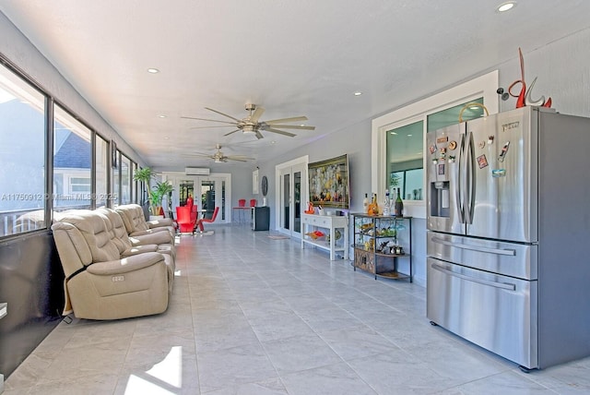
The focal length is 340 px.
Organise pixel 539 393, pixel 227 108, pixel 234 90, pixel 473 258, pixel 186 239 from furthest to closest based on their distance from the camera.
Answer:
pixel 186 239, pixel 227 108, pixel 234 90, pixel 473 258, pixel 539 393

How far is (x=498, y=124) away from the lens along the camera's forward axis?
240 cm

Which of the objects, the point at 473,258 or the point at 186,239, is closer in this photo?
the point at 473,258

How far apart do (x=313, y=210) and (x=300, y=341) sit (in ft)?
15.3

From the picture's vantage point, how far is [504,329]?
2.32 meters

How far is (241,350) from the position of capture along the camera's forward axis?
249 cm

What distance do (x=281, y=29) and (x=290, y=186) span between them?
271 inches

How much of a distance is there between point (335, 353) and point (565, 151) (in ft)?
6.95

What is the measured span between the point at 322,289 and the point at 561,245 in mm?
2476

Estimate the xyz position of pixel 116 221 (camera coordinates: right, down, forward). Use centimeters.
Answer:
(-235, 31, 447)

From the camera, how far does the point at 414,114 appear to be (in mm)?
4426

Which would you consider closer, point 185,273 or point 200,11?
point 200,11

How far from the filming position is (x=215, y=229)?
1151 centimetres

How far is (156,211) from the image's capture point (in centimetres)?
961

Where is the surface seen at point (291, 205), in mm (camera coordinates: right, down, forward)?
(-88, 214, 9266)

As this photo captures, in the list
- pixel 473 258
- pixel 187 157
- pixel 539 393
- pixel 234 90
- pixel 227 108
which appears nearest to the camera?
pixel 539 393

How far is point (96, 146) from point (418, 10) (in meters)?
4.92

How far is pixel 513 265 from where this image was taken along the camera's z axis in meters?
2.28

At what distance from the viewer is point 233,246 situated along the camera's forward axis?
757 centimetres

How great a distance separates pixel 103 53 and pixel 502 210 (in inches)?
136

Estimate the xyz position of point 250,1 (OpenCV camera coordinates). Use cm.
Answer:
(-29, -126, 218)

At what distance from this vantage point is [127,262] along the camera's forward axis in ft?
10.2
